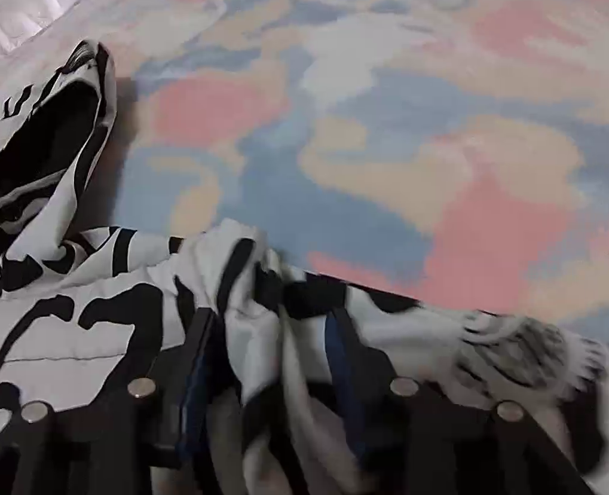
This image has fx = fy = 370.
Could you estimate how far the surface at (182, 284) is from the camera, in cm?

13.0 centimeters

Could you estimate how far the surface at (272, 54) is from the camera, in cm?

23.1 centimeters

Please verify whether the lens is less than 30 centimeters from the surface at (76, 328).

yes

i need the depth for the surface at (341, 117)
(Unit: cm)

17.6 centimeters

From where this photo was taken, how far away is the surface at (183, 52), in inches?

10.6 inches

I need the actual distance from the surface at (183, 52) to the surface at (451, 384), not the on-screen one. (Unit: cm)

30.6 centimeters

